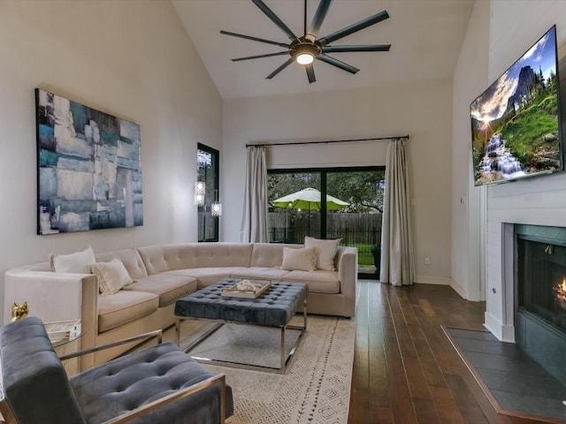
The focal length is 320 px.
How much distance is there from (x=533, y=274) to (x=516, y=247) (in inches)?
11.9

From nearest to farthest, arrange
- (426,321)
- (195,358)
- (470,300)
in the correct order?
(195,358) → (426,321) → (470,300)

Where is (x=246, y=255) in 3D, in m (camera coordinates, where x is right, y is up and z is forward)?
(-0.54, -0.65, 4.66)

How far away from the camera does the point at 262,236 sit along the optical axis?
601cm

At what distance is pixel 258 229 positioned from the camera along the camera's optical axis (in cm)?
602

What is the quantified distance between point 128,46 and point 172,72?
37.2 inches

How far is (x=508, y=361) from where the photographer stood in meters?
2.58

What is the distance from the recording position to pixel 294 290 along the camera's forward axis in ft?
10.1

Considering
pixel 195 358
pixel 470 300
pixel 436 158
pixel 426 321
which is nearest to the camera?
pixel 195 358

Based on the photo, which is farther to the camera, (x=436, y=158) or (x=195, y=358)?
(x=436, y=158)

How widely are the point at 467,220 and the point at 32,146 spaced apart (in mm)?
5142

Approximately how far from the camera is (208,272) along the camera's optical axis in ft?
13.3

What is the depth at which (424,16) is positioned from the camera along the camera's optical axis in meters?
4.49

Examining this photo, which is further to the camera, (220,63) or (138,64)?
(220,63)

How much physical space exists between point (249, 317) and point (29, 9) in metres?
3.27

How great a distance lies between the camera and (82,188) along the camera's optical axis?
10.6 feet

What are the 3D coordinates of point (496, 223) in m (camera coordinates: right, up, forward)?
(2.17, -0.12, 3.20)

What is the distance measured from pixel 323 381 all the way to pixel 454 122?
15.6 ft

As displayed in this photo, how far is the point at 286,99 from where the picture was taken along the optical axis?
6.07m

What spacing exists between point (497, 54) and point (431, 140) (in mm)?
2222

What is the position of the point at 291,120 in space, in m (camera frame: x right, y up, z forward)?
(0.16, 1.76, 6.05)

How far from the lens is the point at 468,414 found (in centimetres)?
191

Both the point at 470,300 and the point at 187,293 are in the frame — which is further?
the point at 470,300
